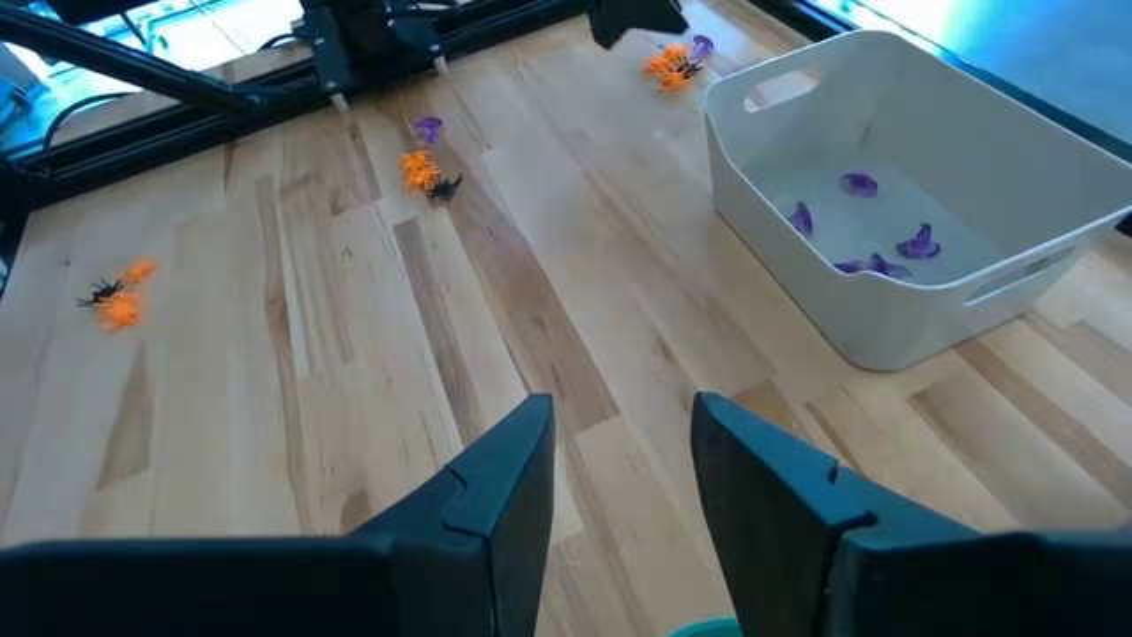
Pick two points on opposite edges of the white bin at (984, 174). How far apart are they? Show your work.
Real span: about 20.2 cm
Edge pixels: (800, 50), (1027, 307)
Apparent span = sqrt((1027 - 800)^2 + (307 - 50)^2) = 343 px
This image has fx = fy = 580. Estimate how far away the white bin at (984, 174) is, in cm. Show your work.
Distance from the camera = focal length * real span / apparent span = 580 * 20.2 / 343 = 34.2 cm
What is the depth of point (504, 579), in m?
0.063
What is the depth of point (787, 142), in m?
0.405
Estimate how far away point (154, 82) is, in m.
0.502
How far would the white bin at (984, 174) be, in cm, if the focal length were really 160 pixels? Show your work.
Distance from the camera = focal length * real span / apparent span = 160 * 20.2 / 343 = 9.4 cm
